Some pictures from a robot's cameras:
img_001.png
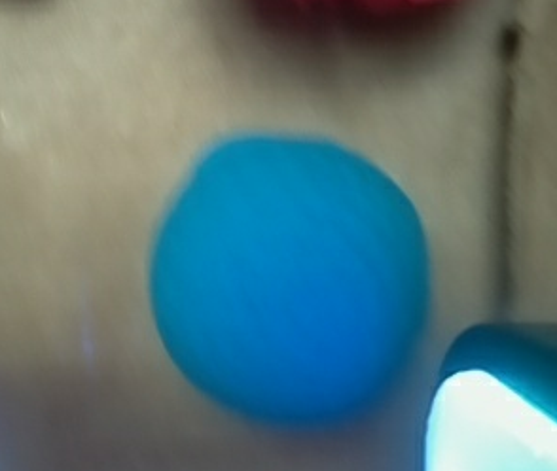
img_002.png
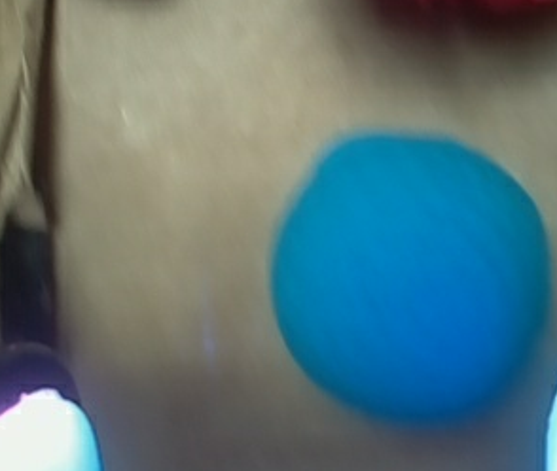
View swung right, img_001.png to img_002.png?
no
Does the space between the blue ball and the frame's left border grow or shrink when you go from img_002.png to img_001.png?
shrink
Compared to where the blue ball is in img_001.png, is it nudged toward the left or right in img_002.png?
right
